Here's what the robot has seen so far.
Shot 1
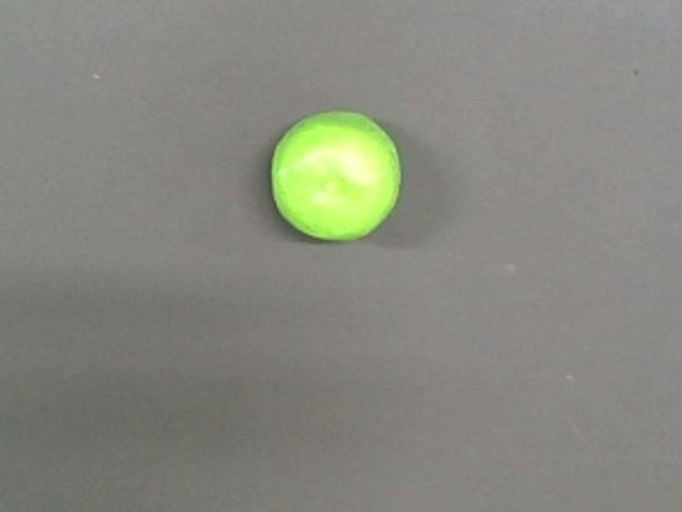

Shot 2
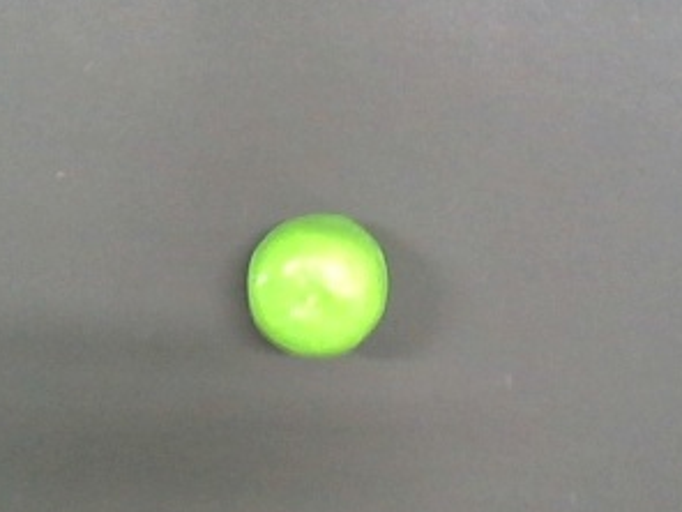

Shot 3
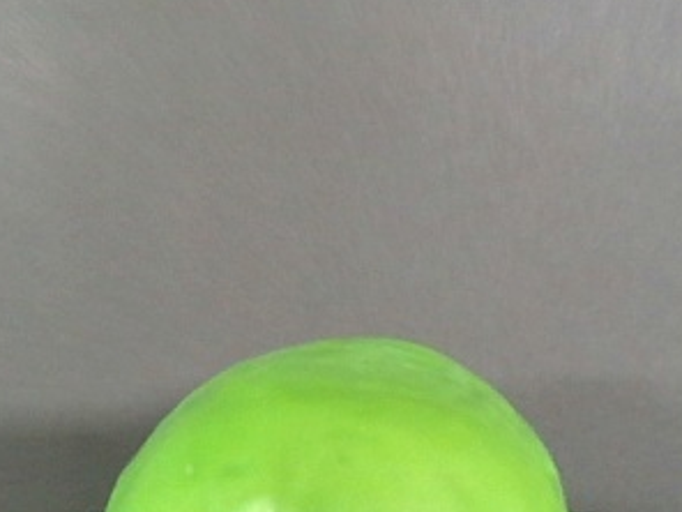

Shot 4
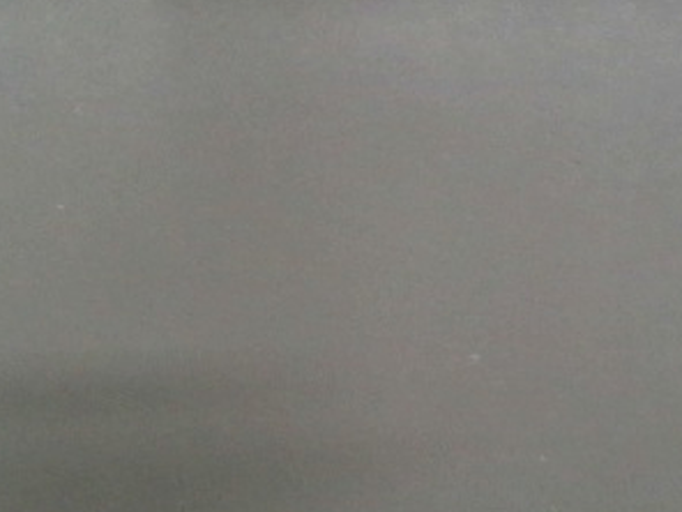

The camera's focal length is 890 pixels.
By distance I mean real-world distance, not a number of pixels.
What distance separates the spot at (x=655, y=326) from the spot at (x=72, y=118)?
41.4cm.

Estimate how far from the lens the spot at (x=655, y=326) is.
60.3cm.

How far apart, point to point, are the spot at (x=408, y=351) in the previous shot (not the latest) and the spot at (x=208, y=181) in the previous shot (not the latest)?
10.5cm.

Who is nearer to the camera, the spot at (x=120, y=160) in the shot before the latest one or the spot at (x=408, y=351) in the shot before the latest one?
The spot at (x=408, y=351) in the shot before the latest one.

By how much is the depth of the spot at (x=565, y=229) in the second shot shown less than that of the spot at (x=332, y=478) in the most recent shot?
9.7cm.

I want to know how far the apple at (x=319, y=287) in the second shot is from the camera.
46.9cm.

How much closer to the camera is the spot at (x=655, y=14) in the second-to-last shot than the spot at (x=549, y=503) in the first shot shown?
39.4cm.

